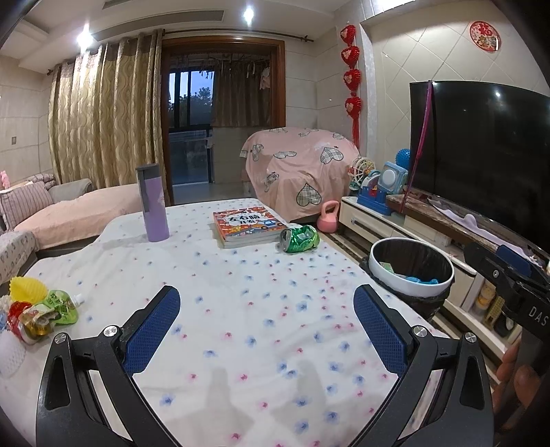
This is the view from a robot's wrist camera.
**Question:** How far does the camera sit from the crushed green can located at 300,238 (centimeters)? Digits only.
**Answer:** 48.3

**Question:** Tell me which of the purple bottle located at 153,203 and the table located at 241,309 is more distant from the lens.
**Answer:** purple bottle

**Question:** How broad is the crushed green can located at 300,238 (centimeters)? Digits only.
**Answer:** 9.3

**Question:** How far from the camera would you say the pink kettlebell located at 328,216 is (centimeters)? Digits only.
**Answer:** 168.2

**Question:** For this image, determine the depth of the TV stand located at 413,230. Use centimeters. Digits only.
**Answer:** 97.4

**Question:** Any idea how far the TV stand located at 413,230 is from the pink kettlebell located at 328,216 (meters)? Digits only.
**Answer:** 0.778

